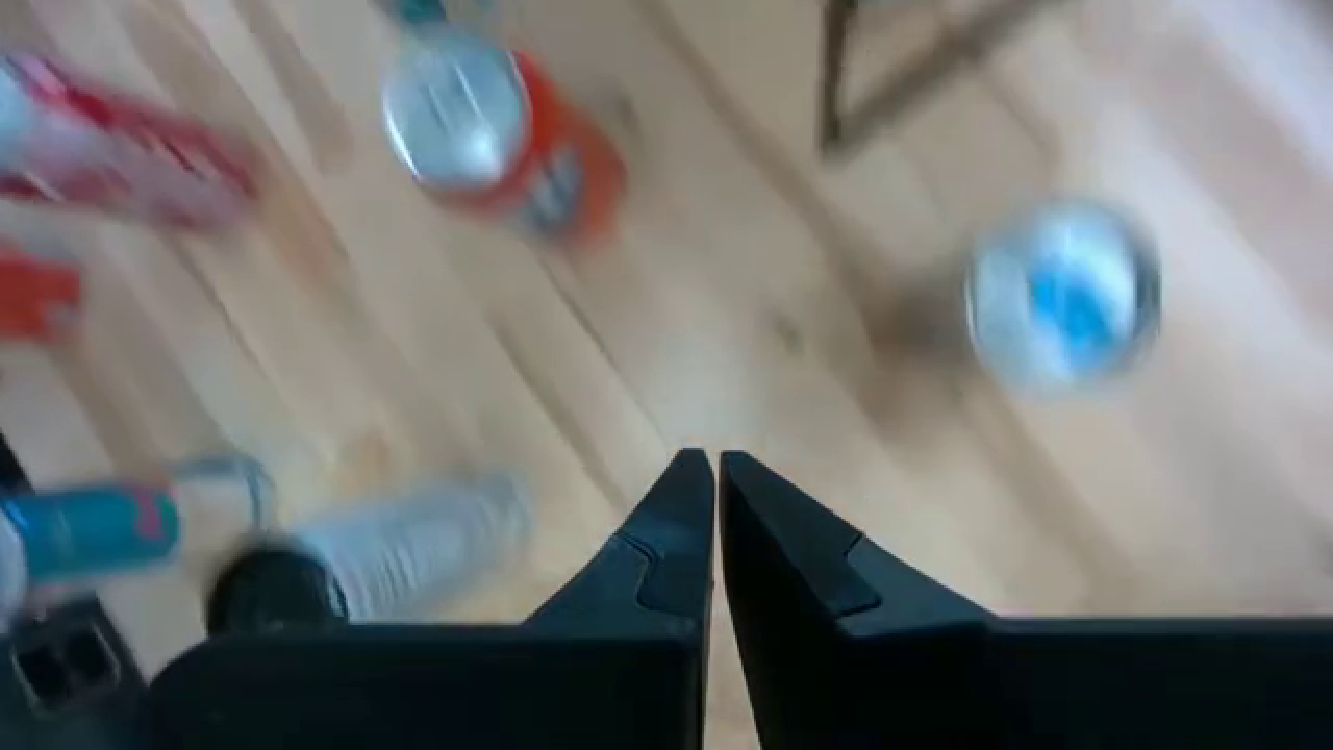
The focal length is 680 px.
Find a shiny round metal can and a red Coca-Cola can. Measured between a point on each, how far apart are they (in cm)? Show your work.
Shiny round metal can: at (1063, 294), depth ≈ 19.2 cm
Red Coca-Cola can: at (109, 155), depth ≈ 30.8 cm
Difference across the image ≈ 37.7 cm
Depth difference = 30.8 - 19.2 = 11.6 cm
Distance = sqrt(difference across the image^2 + depth difference^2) = sqrt(37.7^2 + 11.6^2) = 39.4 cm
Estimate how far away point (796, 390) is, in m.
0.337
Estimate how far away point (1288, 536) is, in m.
0.293
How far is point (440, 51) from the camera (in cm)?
23.7
